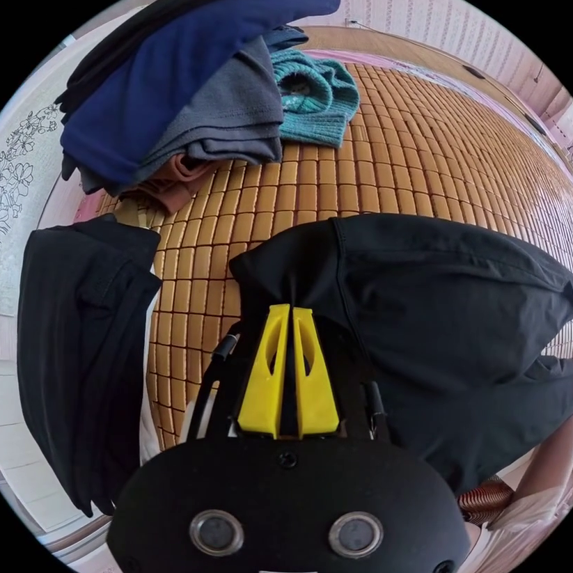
Point 237,296 is how far from the camera? Round it.
Answer: About 8 inches
What's the range from the camera to point 204,221? Round it.
Answer: About 9 inches
distance from camera to point 173,160? Round it.
Answer: About 6 inches
Need to know if point 302,173 is further from the camera than point 409,323.
Answer: Yes
Say the depth of point 321,137. Round it.
Answer: About 8 inches
distance from camera to point 436,154? Round it.
Answer: About 8 inches
